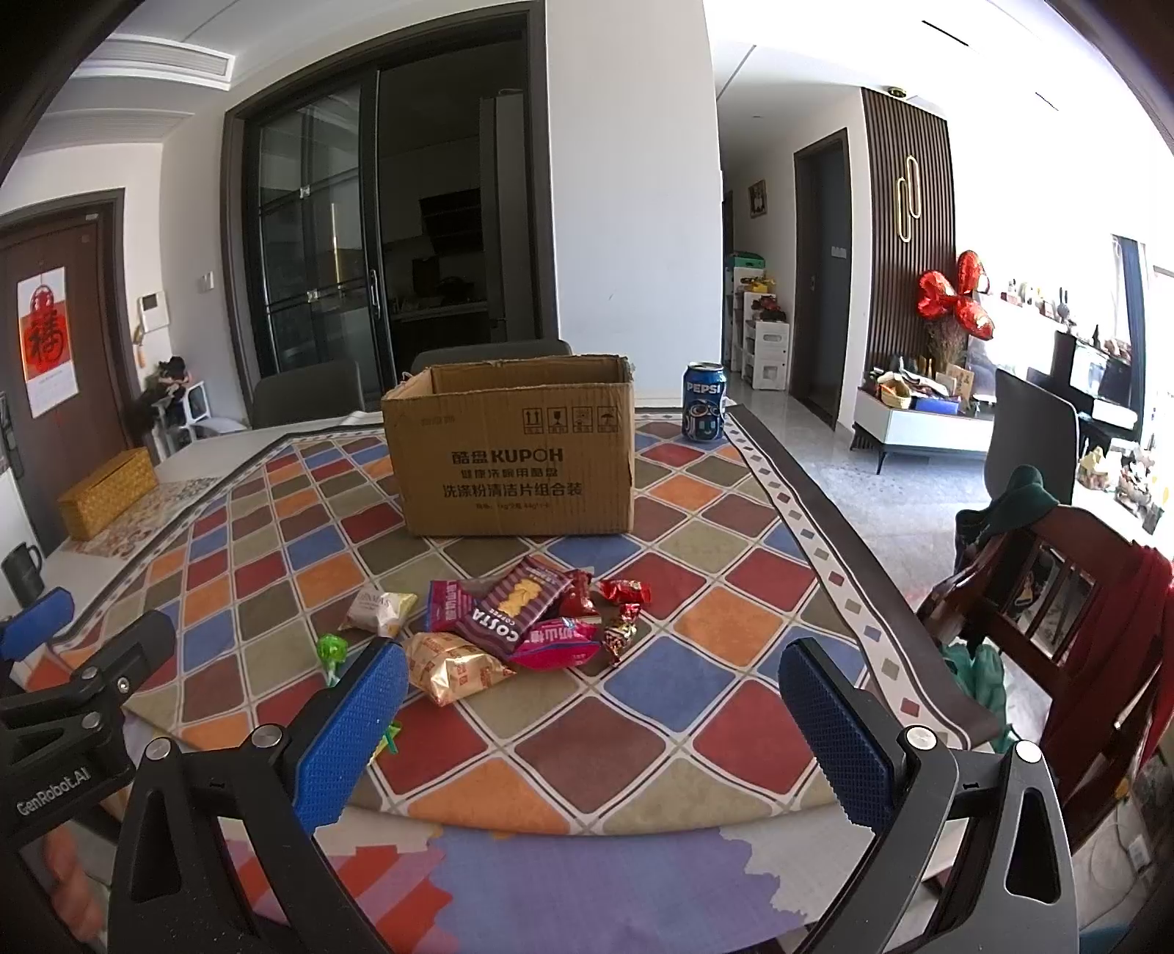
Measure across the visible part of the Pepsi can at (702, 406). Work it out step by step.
Physical size: about 11.3 cm
Edge pixels: (702, 442), (704, 362)
Size in the image = sqrt((704 - 702)^2 + (442 - 362)^2) = 80 px
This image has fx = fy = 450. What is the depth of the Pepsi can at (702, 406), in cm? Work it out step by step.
Distance = focal length * physical size / size in the image = 450 * 11.3 / 80 = 63.6 cm
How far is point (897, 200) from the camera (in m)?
1.63
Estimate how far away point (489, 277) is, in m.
1.63
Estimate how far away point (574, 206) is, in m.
1.29
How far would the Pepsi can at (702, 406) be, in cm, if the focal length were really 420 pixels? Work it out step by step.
Distance = focal length * physical size / size in the image = 420 * 11.3 / 80 = 59.3 cm
